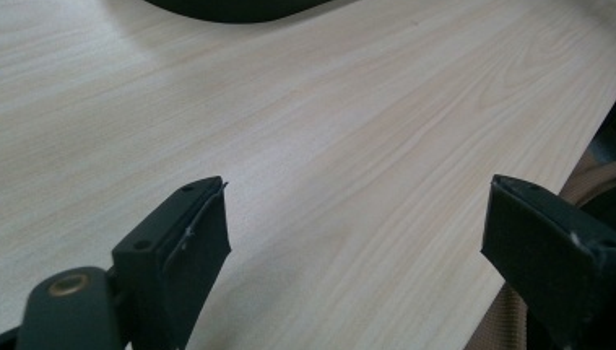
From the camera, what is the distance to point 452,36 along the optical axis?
265mm

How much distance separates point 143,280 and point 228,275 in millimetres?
76

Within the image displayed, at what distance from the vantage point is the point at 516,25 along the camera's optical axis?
302 mm

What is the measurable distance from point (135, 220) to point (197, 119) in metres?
0.055

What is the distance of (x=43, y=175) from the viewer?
0.140 metres

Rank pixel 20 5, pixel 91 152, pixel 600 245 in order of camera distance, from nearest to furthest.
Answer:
pixel 600 245 → pixel 91 152 → pixel 20 5

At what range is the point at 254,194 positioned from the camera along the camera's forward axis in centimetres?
15.9

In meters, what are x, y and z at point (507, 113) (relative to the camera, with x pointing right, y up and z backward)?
(0.138, 0.043, -0.237)

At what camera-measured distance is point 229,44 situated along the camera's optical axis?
0.654 ft

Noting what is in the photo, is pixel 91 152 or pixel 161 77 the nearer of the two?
pixel 91 152

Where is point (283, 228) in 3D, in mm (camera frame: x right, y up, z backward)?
(-11, -23, -155)

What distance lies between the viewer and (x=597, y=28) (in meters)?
0.346

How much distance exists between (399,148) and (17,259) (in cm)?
17.2

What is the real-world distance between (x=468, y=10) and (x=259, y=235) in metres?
0.267

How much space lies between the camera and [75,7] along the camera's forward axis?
0.600 ft

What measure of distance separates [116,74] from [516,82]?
26.4cm

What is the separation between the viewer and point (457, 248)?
0.173 metres

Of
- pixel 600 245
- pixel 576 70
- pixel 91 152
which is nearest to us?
pixel 600 245

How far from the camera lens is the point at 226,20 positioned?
20.4 cm

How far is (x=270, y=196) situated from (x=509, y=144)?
16.2 cm

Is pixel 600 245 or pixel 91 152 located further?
pixel 91 152

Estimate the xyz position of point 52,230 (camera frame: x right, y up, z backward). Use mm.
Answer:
(-93, -20, -132)

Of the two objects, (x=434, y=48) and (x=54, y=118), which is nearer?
(x=54, y=118)
